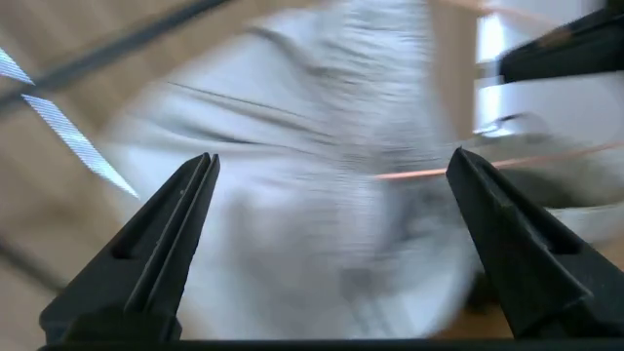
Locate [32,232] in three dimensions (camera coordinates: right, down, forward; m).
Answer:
(-0.579, 0.120, 0.663)

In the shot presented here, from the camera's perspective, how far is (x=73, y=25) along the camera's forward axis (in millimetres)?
583

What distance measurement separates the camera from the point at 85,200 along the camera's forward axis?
71.3 cm

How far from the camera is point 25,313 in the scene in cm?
73.9

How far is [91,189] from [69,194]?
0.142 ft

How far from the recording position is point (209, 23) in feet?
2.317

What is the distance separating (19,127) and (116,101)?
169 mm

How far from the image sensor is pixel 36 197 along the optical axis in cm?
66.1

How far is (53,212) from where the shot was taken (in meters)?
0.688

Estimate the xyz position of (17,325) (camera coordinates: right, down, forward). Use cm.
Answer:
(-67.9, 35.1, 73.8)

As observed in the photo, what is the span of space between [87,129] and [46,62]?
0.134 metres

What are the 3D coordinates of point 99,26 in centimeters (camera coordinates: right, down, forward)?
(-39.7, -28.5, 60.2)

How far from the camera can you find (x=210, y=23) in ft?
2.319

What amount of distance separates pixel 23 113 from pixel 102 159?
15.5cm

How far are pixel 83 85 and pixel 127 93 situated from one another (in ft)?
0.254

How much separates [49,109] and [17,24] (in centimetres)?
14.6

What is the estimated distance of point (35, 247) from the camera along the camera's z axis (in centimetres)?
66.6

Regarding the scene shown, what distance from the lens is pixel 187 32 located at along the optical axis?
696 mm
